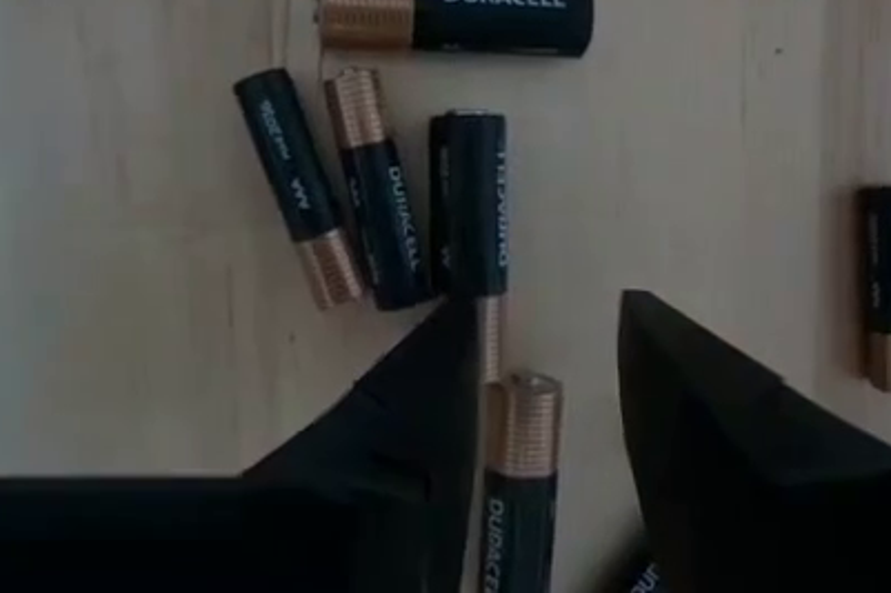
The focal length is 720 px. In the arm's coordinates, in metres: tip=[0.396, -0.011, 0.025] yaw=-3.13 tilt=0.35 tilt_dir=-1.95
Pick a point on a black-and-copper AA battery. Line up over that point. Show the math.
Black-and-copper AA battery: pixel (887, 203)
Spot straight below the gripper: (494, 289)
Gap right in the image ≈ 0.080 m
Gap up in the image ≈ 0.017 m
Image right, in the arm's axes = (cos(yaw), sin(yaw)) = (cos(-3.13), sin(-3.13)) = (-1.000, -0.012)
Image up, in the arm's axes = (-sin(yaw), cos(yaw)) = (0.012, -1.000)
Move = gap right × image right + gap up × image up = 0.080 × (-1.000, -0.012) + 0.017 × (0.012, -1.000) = (-0.080, -0.018) m
Goal = tip + move = (0.396, -0.011) + (-0.080, -0.018) = (0.316, -0.029) m
Distance to move = √((-0.080)² + (-0.018)²) = 0.082 m
Lined up already (within 0.02 m)? 0.082 ≥ 0.02, so no
